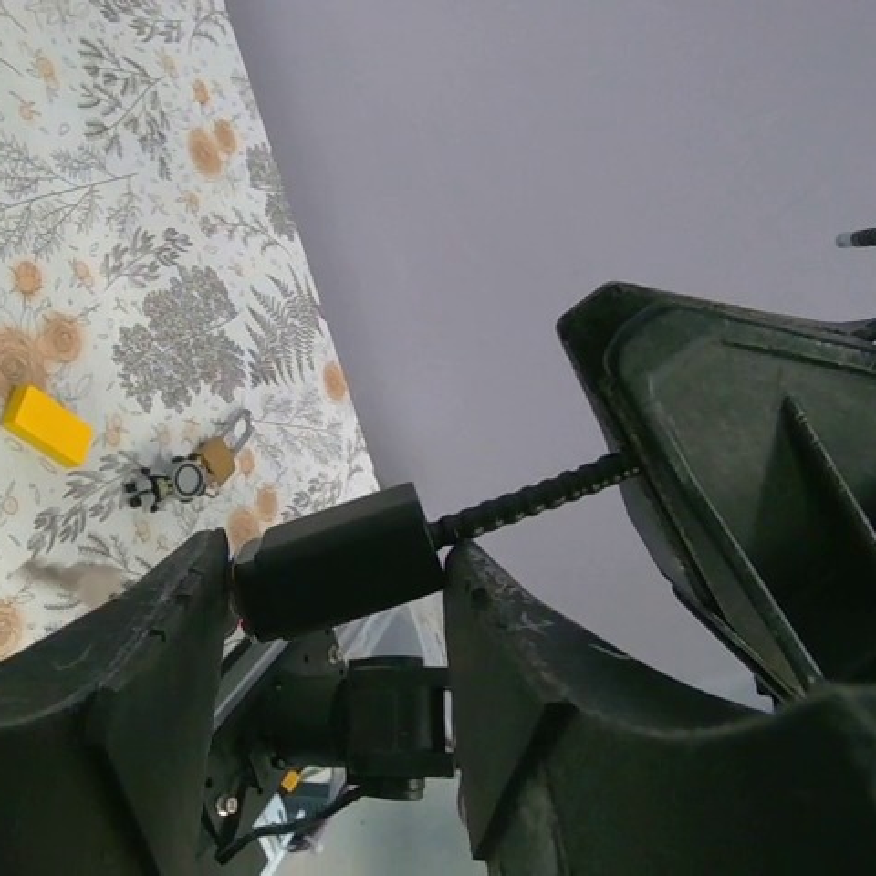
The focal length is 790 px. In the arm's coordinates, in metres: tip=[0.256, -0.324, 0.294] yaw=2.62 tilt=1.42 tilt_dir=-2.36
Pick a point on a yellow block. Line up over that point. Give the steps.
Yellow block: at (35, 418)
Going straight down, the gripper lands at: (331, 545)
Gap right in the image ≈ 0.129 m, ignoring height (the point only appears left of the landing spot because of the viewpoint)
Gap up in the image ≈ 0.135 m
Image right, in the arm's axes = (cos(yaw), sin(yaw)) = (cos(2.62), sin(2.62)) = (-0.867, 0.498)
Image up, in the arm's axes = (-sin(yaw), cos(yaw)) = (-0.498, -0.867)
Move = gap right × image right + gap up × image up = 0.129 × (-0.867, 0.498) + 0.135 × (-0.498, -0.867) = (-0.179, -0.053) m
New position = tip + move = (0.256, -0.324) + (-0.179, -0.053) = (0.077, -0.377) m
Length of the move = √((-0.179)² + (-0.053)²) = 0.187 m
Lined up before the move (within 0.02 m)? 0.187 ≥ 0.02, so no
